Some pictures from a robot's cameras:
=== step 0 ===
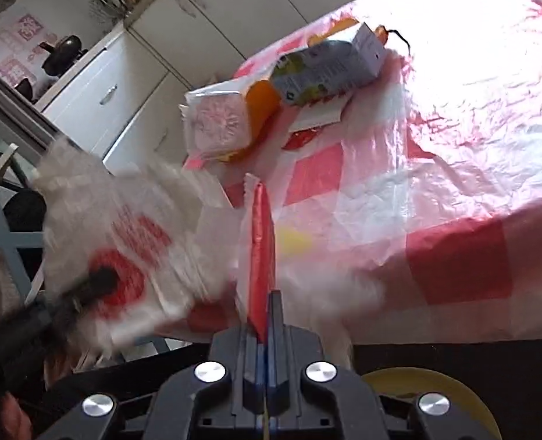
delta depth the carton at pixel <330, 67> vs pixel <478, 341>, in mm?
approx. 146 millimeters
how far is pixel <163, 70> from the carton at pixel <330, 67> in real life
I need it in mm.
approx. 1628 millimeters
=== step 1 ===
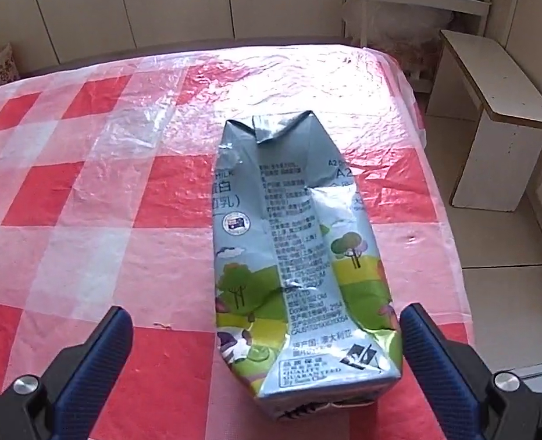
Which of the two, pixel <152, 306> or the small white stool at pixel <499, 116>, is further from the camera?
the small white stool at pixel <499, 116>
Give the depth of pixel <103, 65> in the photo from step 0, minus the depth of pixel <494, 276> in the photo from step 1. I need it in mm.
809 millimeters
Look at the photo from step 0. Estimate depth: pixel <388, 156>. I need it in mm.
approx. 242 millimeters
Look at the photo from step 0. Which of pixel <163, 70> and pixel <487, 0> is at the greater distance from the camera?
pixel <163, 70>
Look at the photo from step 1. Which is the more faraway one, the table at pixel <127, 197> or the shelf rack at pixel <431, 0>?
the shelf rack
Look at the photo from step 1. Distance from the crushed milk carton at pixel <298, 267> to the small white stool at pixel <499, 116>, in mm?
approx. 587 millimeters
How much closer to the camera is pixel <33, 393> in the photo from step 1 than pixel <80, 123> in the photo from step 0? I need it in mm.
1232 millimeters
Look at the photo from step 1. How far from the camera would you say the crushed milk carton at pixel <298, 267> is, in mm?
approx. 127 millimeters
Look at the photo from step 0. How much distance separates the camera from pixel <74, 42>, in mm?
approx. 1488 millimeters
